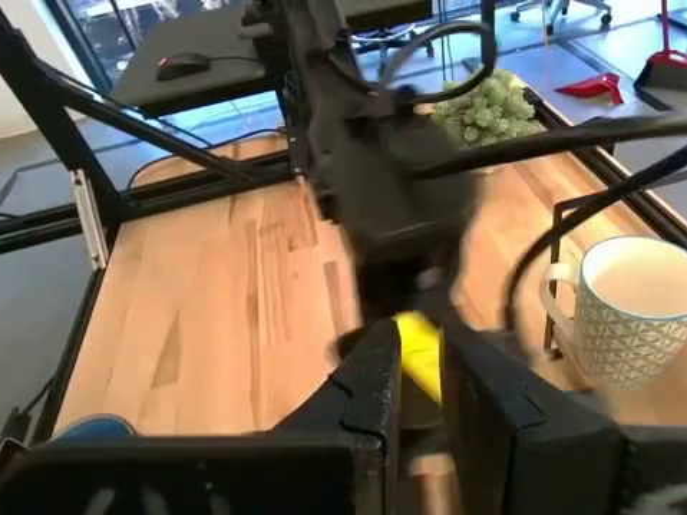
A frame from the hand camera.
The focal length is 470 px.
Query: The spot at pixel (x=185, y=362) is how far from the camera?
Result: 0.546 m
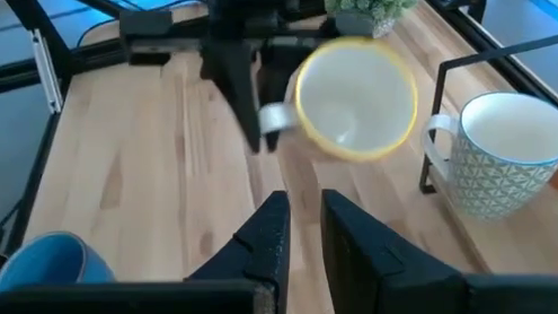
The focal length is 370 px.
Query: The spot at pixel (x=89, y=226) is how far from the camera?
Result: 0.484 m
